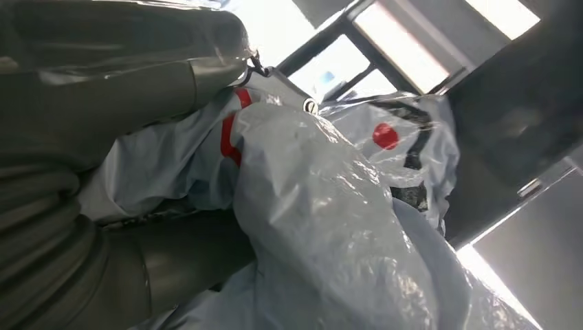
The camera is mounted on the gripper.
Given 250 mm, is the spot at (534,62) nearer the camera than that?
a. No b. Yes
a
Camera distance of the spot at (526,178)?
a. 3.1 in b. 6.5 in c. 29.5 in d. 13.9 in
d
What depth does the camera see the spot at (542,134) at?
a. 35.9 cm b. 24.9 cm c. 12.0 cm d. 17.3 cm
a
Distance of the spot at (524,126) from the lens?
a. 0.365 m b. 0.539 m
a
